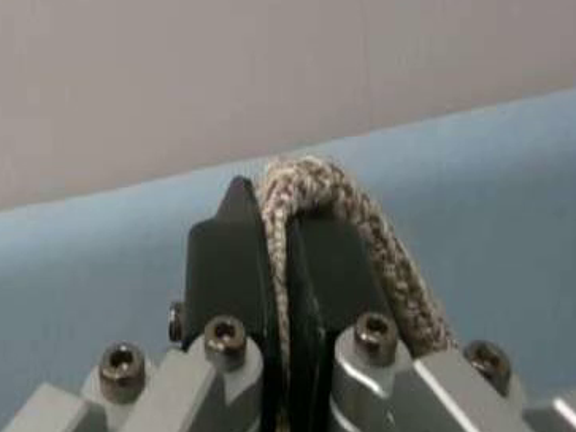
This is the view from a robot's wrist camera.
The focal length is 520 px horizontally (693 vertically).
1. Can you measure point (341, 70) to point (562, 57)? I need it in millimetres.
Somewhere around 269mm.
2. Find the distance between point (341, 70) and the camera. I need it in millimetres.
667mm or so.
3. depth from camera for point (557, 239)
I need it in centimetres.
Maybe 57.6cm.
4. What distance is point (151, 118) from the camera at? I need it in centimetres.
Somewhere near 66.2cm.
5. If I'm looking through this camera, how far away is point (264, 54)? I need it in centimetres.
Roughly 65.2cm.
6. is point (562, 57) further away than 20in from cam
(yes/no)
yes
